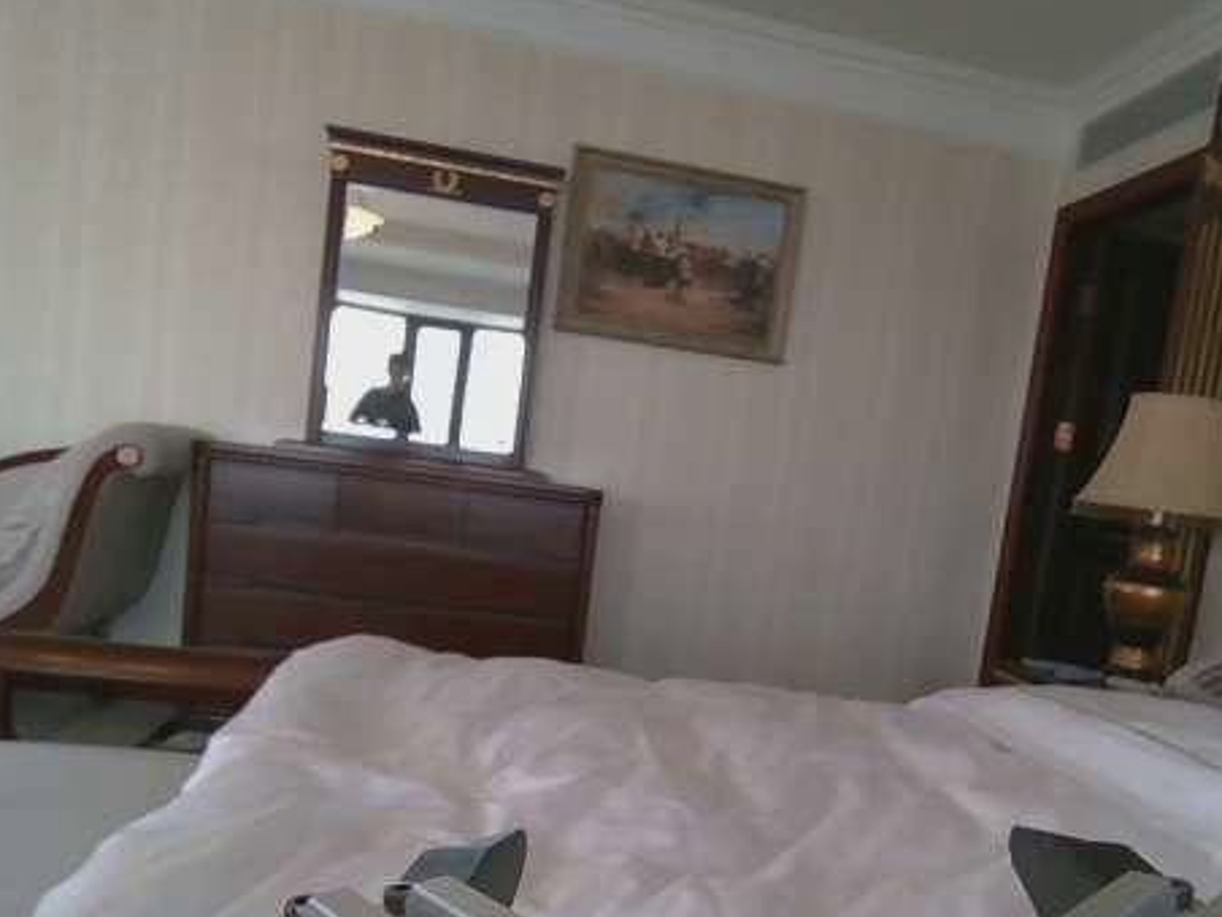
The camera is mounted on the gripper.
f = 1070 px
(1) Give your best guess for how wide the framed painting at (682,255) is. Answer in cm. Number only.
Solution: 78.0
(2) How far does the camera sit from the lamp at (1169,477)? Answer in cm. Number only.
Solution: 256.4
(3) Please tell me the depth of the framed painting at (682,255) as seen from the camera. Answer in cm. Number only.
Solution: 359.8
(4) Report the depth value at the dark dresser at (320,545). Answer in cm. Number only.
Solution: 304.7
